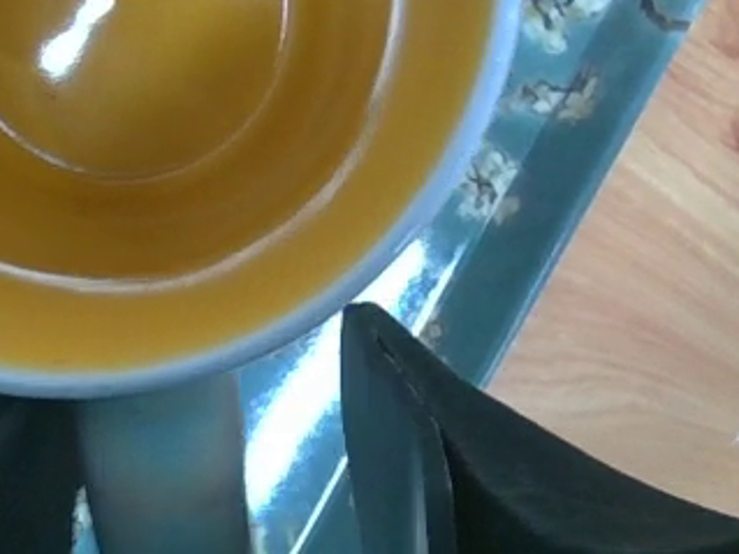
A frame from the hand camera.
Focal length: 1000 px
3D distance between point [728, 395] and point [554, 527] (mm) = 193
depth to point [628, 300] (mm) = 243
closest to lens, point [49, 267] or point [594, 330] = point [49, 267]
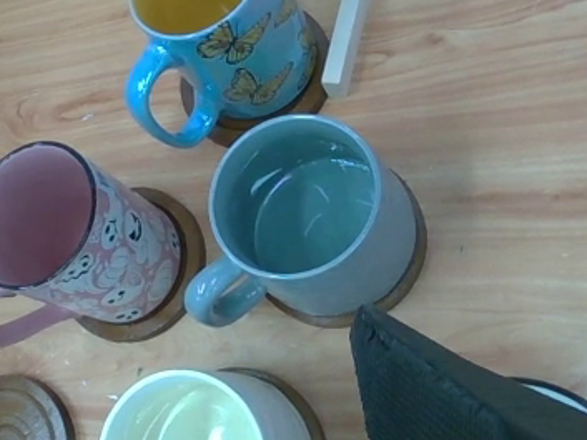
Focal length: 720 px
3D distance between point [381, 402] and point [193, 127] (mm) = 354
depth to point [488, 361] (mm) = 418
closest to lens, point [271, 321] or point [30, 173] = point [30, 173]
